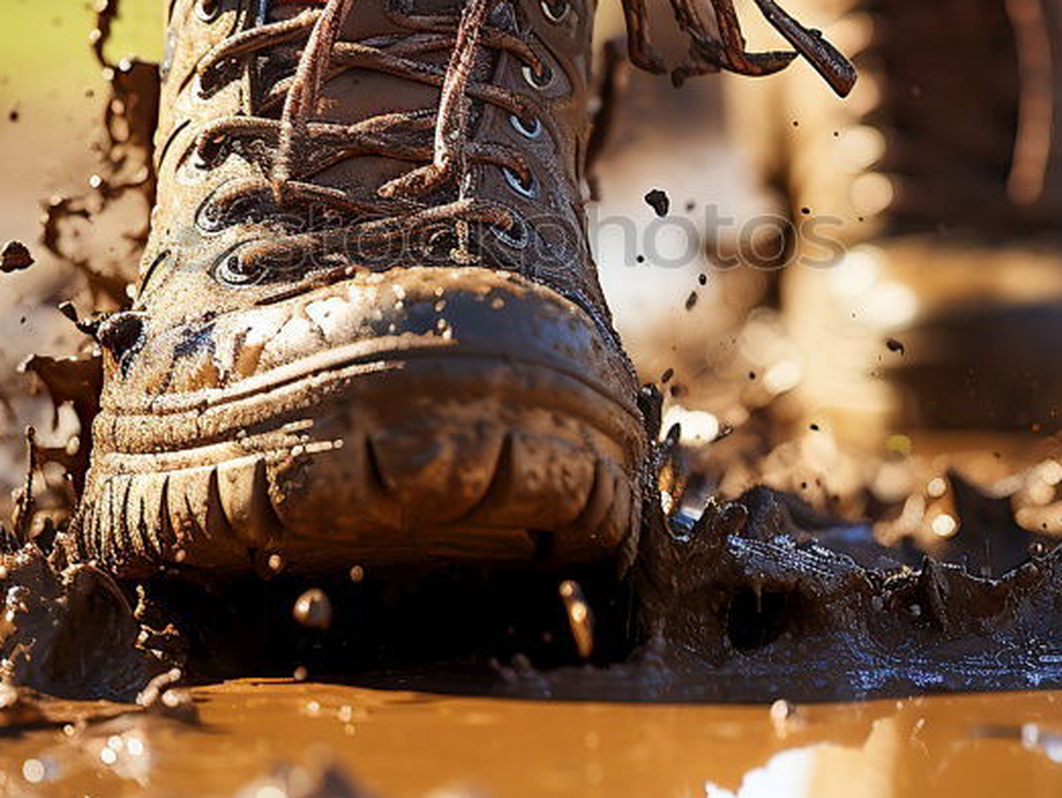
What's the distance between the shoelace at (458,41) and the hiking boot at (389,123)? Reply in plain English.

The real-world distance between the shoelace at (458,41) and the hiking boot at (389,123) is approximately 23 mm.

